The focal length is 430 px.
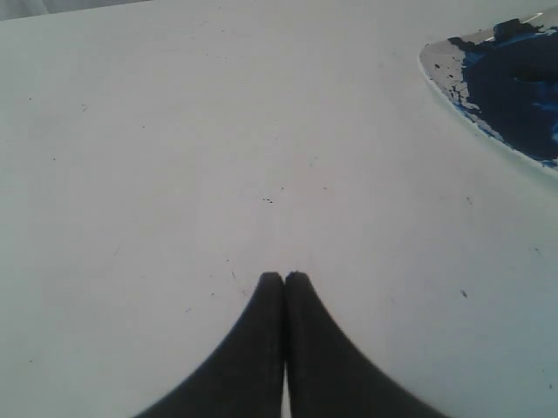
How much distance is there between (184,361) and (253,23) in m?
0.433

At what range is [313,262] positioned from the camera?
0.915ft

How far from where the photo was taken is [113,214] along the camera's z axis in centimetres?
33.6

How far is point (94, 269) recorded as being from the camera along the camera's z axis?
0.982 feet

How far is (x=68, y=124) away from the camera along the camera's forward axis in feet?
1.438

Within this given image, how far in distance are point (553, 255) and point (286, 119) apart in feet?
0.761

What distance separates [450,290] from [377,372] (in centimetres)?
20.3

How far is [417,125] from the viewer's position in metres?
0.365

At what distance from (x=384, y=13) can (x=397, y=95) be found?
0.174 metres

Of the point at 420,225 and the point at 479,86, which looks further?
the point at 479,86

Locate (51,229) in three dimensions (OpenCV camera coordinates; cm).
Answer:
(-17.5, 3.1, 33.4)

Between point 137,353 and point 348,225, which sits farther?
point 348,225

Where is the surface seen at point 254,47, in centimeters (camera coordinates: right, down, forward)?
(-2.8, -16.6, 50.3)

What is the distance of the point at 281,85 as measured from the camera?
1.433 feet

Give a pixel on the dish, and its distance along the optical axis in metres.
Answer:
[442,68], 0.395 metres

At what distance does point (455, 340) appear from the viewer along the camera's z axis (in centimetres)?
23.1

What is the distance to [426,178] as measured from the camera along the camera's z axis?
0.320 m
